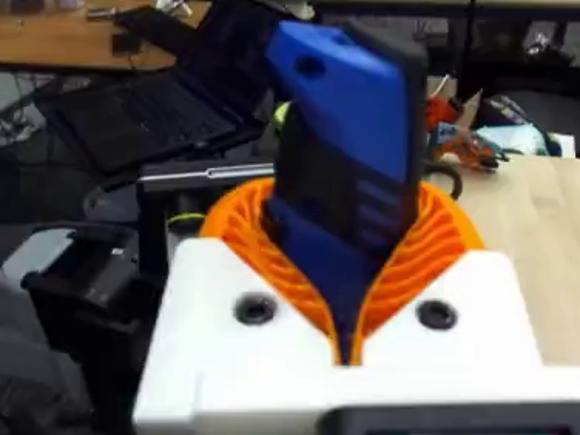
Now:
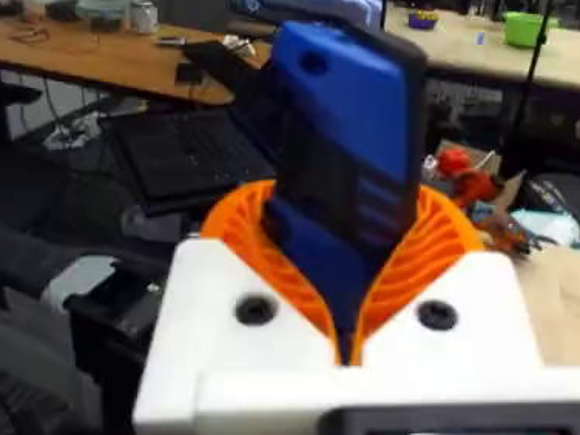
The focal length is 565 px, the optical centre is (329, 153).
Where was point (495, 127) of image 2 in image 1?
[446, 55]
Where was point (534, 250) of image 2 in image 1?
[502, 162]
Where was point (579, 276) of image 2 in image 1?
[547, 180]
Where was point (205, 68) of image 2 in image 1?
[142, 35]
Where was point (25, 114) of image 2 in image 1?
out of view
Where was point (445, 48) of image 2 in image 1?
out of view
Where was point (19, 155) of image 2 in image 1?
out of view
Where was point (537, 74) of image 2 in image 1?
out of view
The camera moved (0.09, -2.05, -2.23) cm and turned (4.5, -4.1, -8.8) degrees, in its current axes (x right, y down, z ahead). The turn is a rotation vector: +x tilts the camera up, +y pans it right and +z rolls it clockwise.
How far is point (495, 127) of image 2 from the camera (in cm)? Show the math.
Match in image 1: (446, 55)
Lens distortion: small
Without the rotation = (446, 55) rotated by (-4.5, 4.1, 8.8) degrees = (498, 121)
Parallax in y = 121 − 127 = -6 px, too small to triangulate
Depth by eye ≈ 268.8 cm
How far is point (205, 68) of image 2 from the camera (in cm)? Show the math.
Match in image 1: (142, 35)
Lens distortion: small
Without the rotation = (142, 35) rotated by (-4.5, 4.1, 8.8) degrees = (204, 59)
Parallax in y = 59 − 68 = -9 px, too small to triangulate
Depth by eye ≈ 157.7 cm
